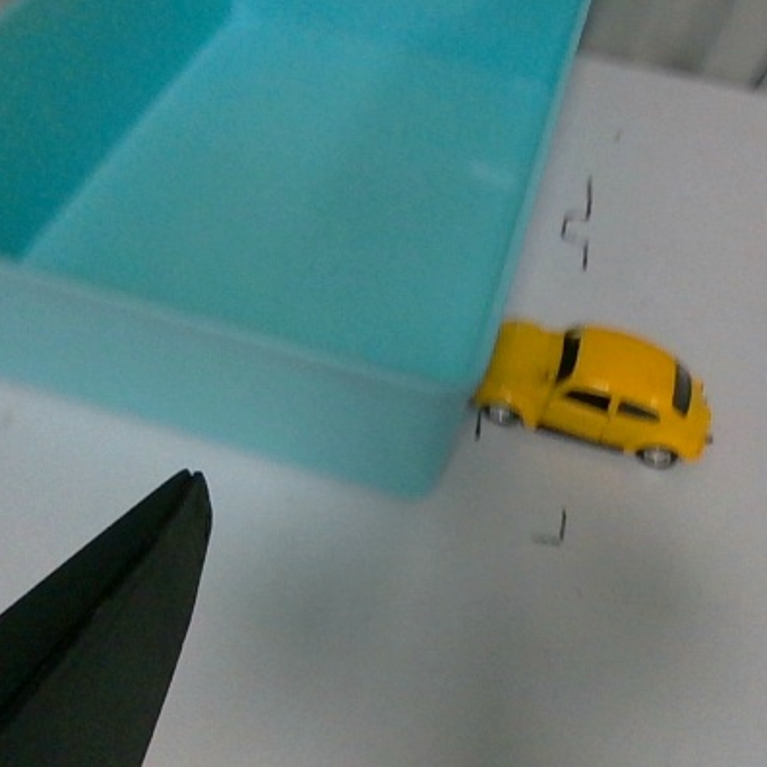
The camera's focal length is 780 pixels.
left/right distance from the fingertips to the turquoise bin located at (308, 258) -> Left: 7.8 centimeters.
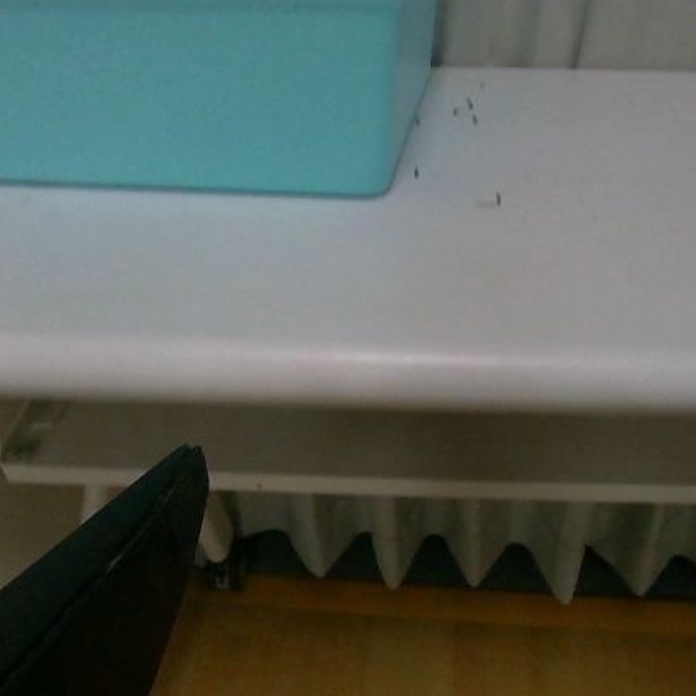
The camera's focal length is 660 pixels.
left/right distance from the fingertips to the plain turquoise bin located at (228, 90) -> Left: 9.7 centimeters.
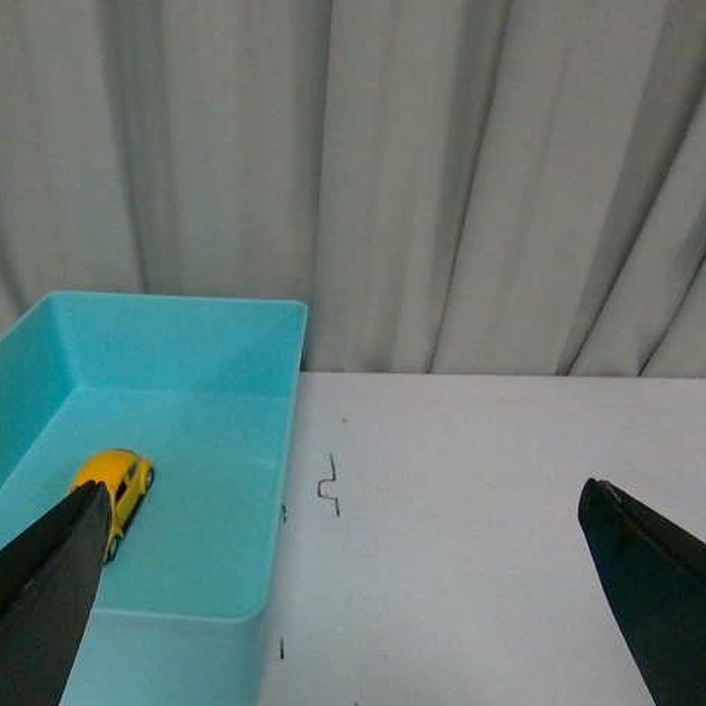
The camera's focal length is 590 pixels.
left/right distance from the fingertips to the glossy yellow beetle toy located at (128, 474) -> Left: 11.9 centimeters.
